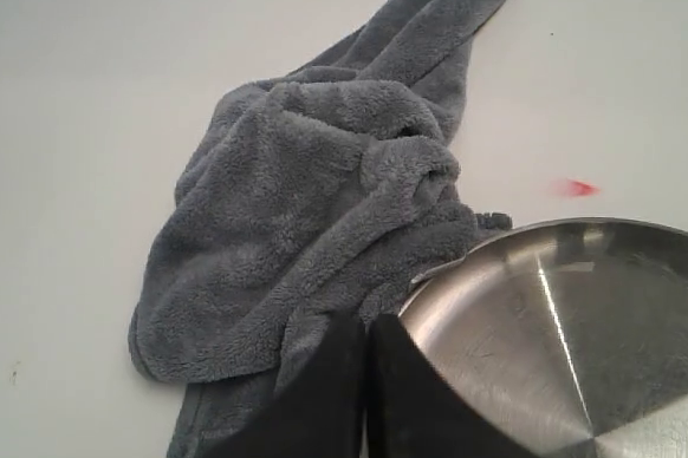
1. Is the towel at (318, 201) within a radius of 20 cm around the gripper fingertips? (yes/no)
no
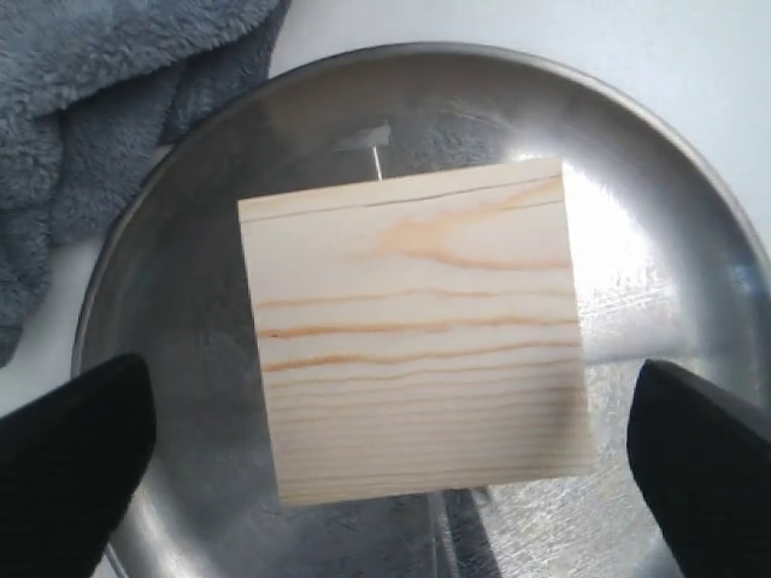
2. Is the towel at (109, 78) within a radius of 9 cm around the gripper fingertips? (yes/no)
no
